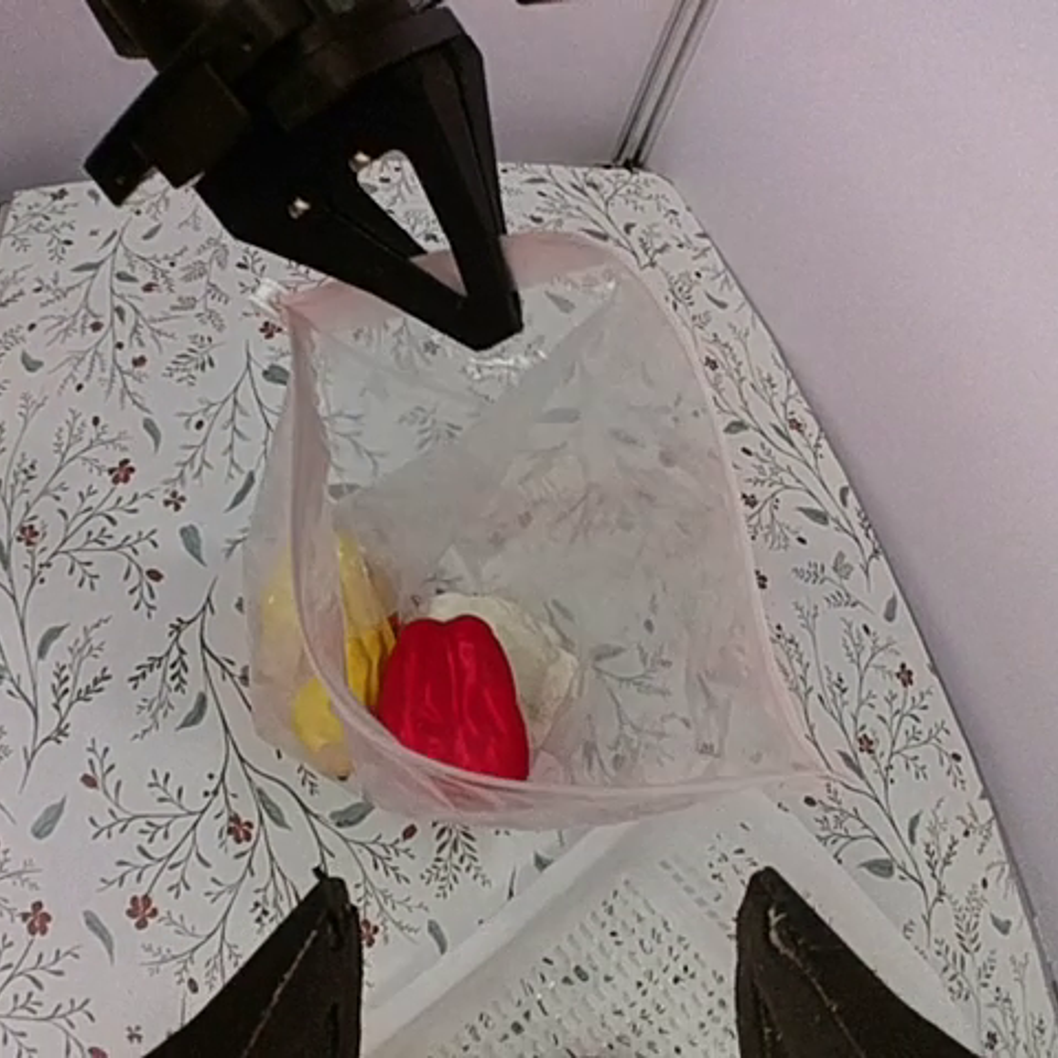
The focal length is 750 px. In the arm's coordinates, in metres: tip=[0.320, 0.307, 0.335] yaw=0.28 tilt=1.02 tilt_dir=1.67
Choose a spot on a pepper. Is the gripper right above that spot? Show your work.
Pepper: at (448, 704)
Spot straight below the gripper: (381, 931)
Offset right in the picture ≈ 0.016 m
Offset up in the picture ≈ 0.096 m
Picture right, in the arm's axes = (cos(yaw), sin(yaw)) = (cos(0.28), sin(0.28)) = (0.961, 0.276)
Picture up, in the arm's axes = (-sin(yaw), cos(yaw)) = (-0.276, 0.961)
Move = offset right · picture right + offset up · picture up = 0.016 · (0.961, 0.276) + 0.096 · (-0.276, 0.961) = (-0.011, 0.097) m
Goal = tip + move = (0.320, 0.307) + (-0.011, 0.097) = (0.309, 0.404) m
Distance to move = √((-0.011)² + 0.097²) = 0.098 m
Lined up (within 0.02 m)? 0.098 ≥ 0.02, so no
